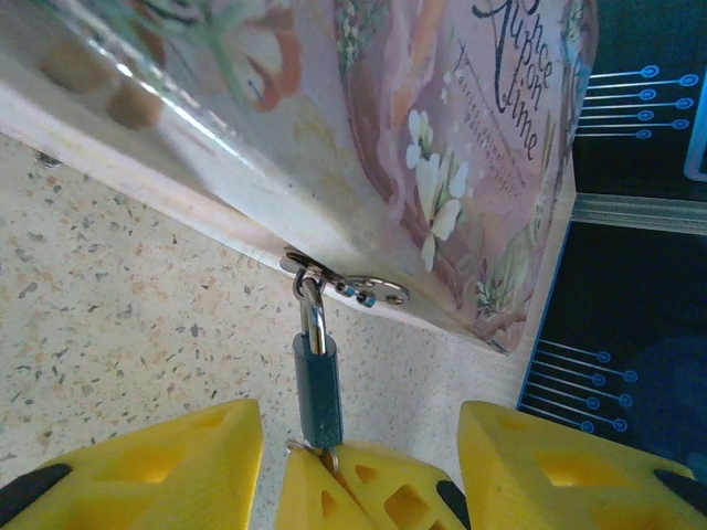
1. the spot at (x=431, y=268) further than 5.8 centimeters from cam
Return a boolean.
true
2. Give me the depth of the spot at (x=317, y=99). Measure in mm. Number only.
64
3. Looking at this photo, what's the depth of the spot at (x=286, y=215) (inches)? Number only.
3
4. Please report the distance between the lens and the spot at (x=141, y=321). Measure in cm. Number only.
14
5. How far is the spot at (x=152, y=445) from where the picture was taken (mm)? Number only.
70
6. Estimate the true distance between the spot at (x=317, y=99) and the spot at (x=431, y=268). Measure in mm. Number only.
56
